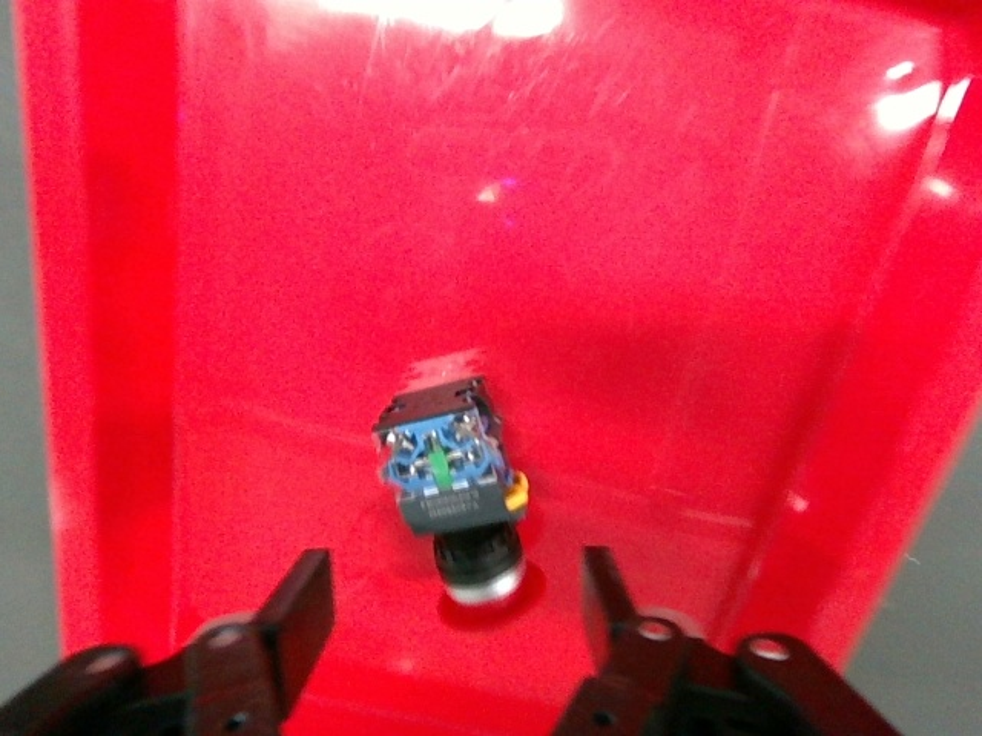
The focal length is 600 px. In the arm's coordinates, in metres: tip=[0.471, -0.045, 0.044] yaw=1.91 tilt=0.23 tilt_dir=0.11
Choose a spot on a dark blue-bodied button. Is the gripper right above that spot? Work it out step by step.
Dark blue-bodied button: at (448, 479)
Going straight down, the gripper lands at: (465, 554)
Error right in the image ≈ -0.005 m
Error up in the image ≈ 0.026 m
Image right, in the arm's axes = (cos(yaw), sin(yaw)) = (cos(1.91), sin(1.91)) = (-0.333, 0.943)
Image up, in the arm's axes = (-sin(yaw), cos(yaw)) = (-0.943, -0.333)
Move = error right × image right + error up × image up = -0.005 × (-0.333, 0.943) + 0.026 × (-0.943, -0.333) = (-0.023, -0.013) m
Goal = tip + move = (0.471, -0.045) + (-0.023, -0.013) = (0.448, -0.058) m
Distance to move = √((-0.023)² + (-0.013)²) = 0.026 m
Lined up (within 0.02 m)? 0.026 ≥ 0.02, so no
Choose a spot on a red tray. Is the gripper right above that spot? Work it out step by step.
Red tray: at (276, 230)
Going straight down, the gripper lands at: (465, 554)
Error right in the image ≈ -0.059 m
Error up in the image ≈ 0.096 m
Image right, in the arm's axes = (cos(yaw), sin(yaw)) = (cos(1.91), sin(1.91)) = (-0.333, 0.943)
Image up, in the arm's axes = (-sin(yaw), cos(yaw)) = (-0.943, -0.333)
Move = error right × image right + error up × image up = -0.059 × (-0.333, 0.943) + 0.096 × (-0.943, -0.333) = (-0.071, -0.088) m
Goal = tip + move = (0.471, -0.045) + (-0.071, -0.088) = (0.400, -0.133) m
Distance to move = √((-0.071)² + (-0.088)²) = 0.113 m
Lined up (within 0.02 m)? 0.113 ≥ 0.02, so no
